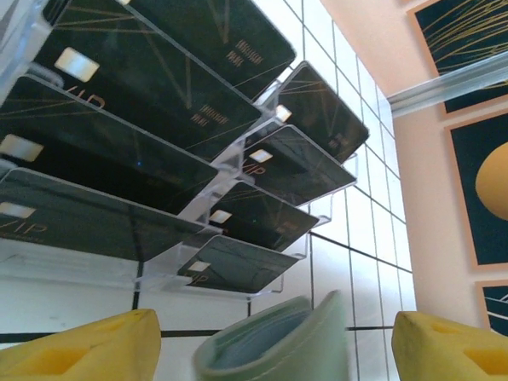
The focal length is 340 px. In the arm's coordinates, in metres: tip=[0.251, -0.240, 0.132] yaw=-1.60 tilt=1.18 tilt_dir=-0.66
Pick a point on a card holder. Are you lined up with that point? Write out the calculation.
Card holder: pixel (281, 360)
Going straight down, the gripper lands at: (65, 329)
Offset right in the picture ≈ 0.008 m
Offset up in the picture ≈ -0.009 m
Picture right, in the arm's axes = (cos(yaw), sin(yaw)) = (cos(-1.60), sin(-1.60)) = (-0.029, -1.000)
Picture up, in the arm's axes = (-sin(yaw), cos(yaw)) = (1.000, -0.029)
Move = offset right × picture right + offset up × picture up = 0.008 × (-0.029, -1.000) + (-0.009) × (1.000, -0.029) = (-0.009, -0.008) m
Target = tip + move = (0.251, -0.240) + (-0.009, -0.008) = (0.242, -0.248) m
Length of the move = √((-0.009)² + (-0.008)²) = 0.012 m
Lined up (within 0.02 m)? 0.012 < 0.02, so yes
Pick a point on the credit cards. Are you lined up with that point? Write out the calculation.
Credit cards: pixel (129, 109)
Going straight down, the gripper lands at: (65, 329)
Offset right in the picture ≈ -0.023 m (measured parallel to the ground, though from here the point appears right of the landing spot)
Offset up in the picture ≈ 0.083 m
Picture right, in the arm's axes = (cos(yaw), sin(yaw)) = (cos(-1.60), sin(-1.60)) = (-0.029, -1.000)
Picture up, in the arm's axes = (-sin(yaw), cos(yaw)) = (1.000, -0.029)
Move = offset right × picture right + offset up × picture up = -0.023 × (-0.029, -1.000) + 0.083 × (1.000, -0.029) = (0.084, 0.021) m
Target = tip + move = (0.251, -0.240) + (0.084, 0.021) = (0.335, -0.219) m
Length of the move = √(0.084² + 0.021²) = 0.087 m
Lined up (within 0.02 m)? 0.087 ≥ 0.02, so no
